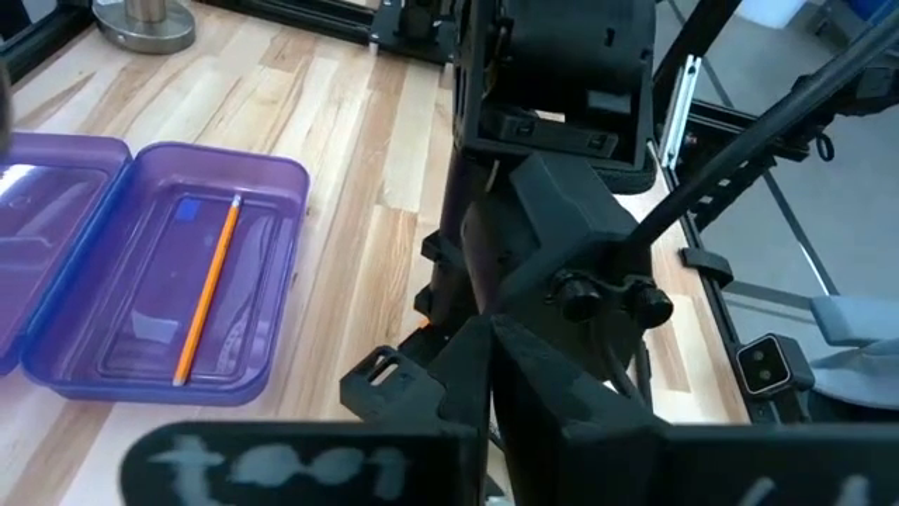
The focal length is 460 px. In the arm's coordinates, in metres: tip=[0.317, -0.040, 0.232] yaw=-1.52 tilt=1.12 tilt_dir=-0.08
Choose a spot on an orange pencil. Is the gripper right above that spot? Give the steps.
Orange pencil: pixel (194, 332)
Where the gripper would land: below the image
Gap right in the image ≈ -0.143 m
Gap up in the image ≈ 0.119 m
Image right, in the arm's axes = (cos(yaw), sin(yaw)) = (cos(-1.52), sin(-1.52)) = (0.051, -0.999)
Image up, in the arm's axes = (-sin(yaw), cos(yaw)) = (0.999, 0.051)
Move = gap right × image right + gap up × image up = -0.143 × (0.051, -0.999) + 0.119 × (0.999, 0.051) = (0.112, 0.149) m
New position = tip + move = (0.317, -0.040) + (0.112, 0.149) = (0.429, 0.109) m
Distance to move = √(0.112² + 0.149²) = 0.186 m
Lined up (within 0.02 m)? 0.186 ≥ 0.02, so no
